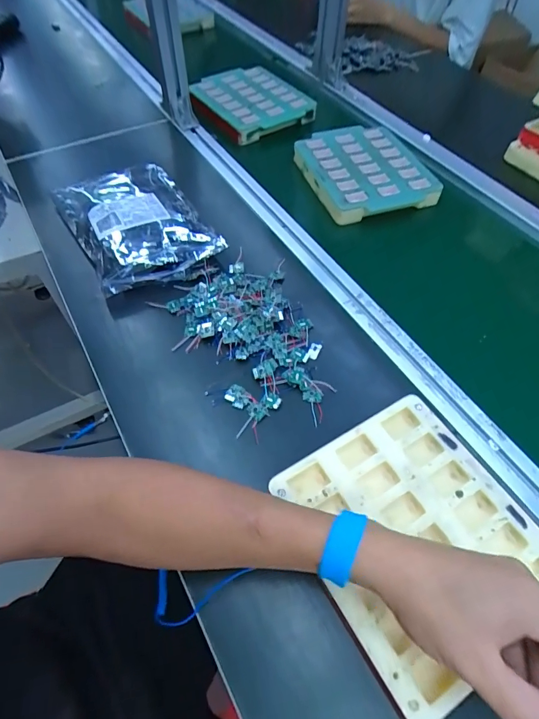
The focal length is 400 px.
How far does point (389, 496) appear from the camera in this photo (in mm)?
356

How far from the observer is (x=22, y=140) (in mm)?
789

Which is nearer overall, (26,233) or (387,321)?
(387,321)

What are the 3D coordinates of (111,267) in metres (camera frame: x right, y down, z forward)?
(-0.202, -0.117, 0.516)

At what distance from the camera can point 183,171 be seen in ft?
2.685

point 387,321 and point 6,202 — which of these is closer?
point 387,321

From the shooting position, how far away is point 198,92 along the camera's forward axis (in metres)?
0.822

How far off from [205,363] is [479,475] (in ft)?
0.979

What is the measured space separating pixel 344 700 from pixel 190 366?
1.088 ft

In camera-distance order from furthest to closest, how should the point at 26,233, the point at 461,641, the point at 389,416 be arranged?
the point at 26,233 > the point at 389,416 > the point at 461,641

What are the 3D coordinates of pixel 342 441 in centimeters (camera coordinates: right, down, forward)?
(6.9, 7.8, 38.4)

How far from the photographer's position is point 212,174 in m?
0.707

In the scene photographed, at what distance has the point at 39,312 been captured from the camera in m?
1.373

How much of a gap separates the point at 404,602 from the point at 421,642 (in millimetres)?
23

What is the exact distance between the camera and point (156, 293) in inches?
20.19

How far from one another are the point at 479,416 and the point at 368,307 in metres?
0.178

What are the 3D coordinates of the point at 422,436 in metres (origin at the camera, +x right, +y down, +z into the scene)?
(0.147, 0.074, 0.389)

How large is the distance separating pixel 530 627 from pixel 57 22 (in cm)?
154.6

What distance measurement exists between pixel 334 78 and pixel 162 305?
0.728 m

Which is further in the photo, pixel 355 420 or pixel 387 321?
pixel 387 321

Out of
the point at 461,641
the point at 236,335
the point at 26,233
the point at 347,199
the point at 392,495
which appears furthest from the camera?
the point at 26,233

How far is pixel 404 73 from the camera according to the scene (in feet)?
2.991

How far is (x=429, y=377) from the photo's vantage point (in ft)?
1.480
